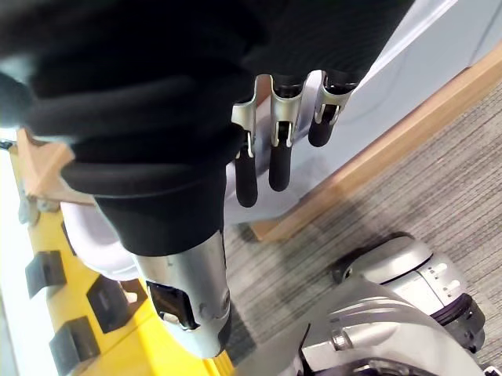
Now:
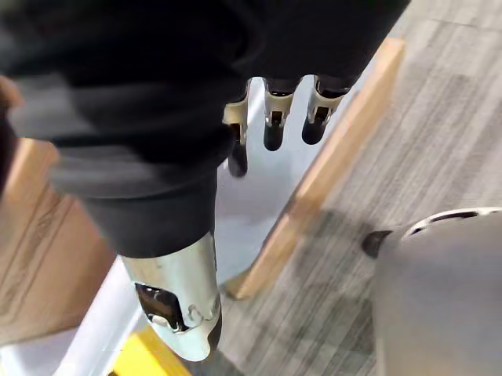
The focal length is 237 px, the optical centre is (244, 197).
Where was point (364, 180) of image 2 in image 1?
[423, 170]
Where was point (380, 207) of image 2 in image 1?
[428, 202]
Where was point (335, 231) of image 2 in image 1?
[370, 210]
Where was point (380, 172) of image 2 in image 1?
[444, 168]
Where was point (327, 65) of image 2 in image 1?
on the gripper
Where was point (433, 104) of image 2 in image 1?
out of view
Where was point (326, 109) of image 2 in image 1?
on the gripper
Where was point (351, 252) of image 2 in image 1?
[379, 235]
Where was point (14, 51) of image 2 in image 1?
on the gripper
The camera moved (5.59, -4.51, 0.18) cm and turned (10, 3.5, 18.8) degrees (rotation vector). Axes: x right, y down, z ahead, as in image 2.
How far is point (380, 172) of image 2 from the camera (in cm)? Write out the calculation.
Same point in image 1: (444, 168)
Lens distortion: small
Without the rotation = (444, 168) rotated by (-10, -3.5, -18.8) degrees = (404, 153)
Shift in x = 404 - 380 = 24 px
Pixels from centre = 404 - 244 = 160 px
Depth = (focal length * move right - pixels from centre * move ahead) / shift = (237 * 5.59 - 160 * 0.18) / 24 = (1324.83 - 28.8) / 24 = 1296.03 / 24 = 54.0 cm
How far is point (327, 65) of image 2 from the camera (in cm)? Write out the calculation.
Same point in image 1: it moves with the camera, so can't triangulate
Estimated depth ≈ 8.0 cm
